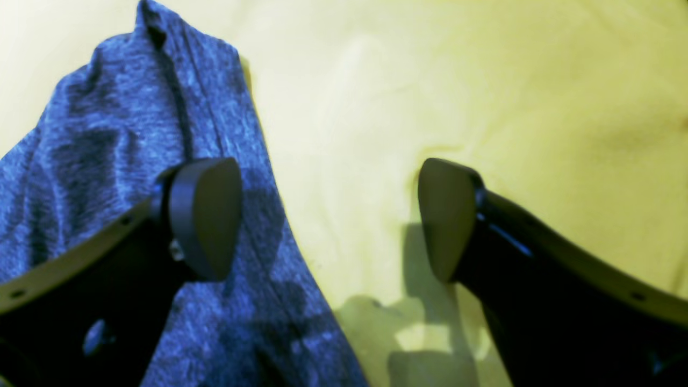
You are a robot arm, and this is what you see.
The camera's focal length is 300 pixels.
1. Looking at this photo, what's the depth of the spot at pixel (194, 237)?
roughly 7cm
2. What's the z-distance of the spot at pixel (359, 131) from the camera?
roughly 14cm
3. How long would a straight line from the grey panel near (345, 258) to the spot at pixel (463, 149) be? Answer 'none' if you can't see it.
none
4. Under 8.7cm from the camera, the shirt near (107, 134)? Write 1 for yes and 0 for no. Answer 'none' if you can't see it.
0
